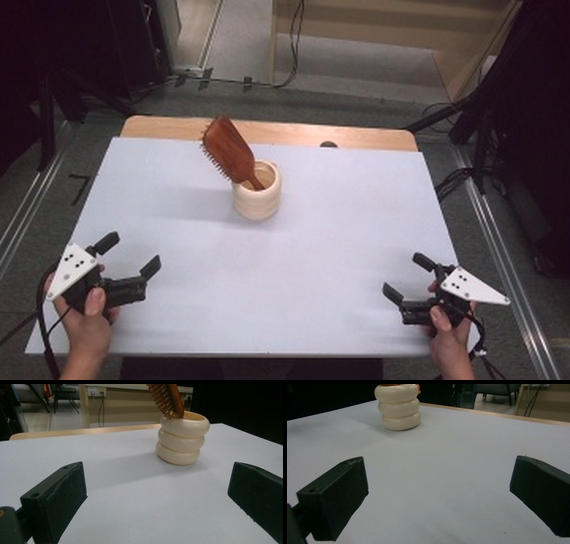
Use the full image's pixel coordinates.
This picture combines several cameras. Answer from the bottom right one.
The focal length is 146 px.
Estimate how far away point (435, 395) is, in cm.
145.4
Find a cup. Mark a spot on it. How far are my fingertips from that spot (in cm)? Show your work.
Where the fingertips would meet: at (439, 472), depth ≈ 11.2 cm
Cup: at (398, 407), depth ≈ 32.6 cm
Forward = object depth - fingertip depth = 32.6 - 11.2 = 21.4 cm
Right of the fingertips ≈ -7.7 cm
Down from the fingertips ≈ -13.5 cm
Total distance = √(forward² + right² + down²) = √(21.4² + (-7.7)² + (-13.5)²) = 26.4 cm
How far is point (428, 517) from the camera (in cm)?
15.7
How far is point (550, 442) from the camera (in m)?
0.27
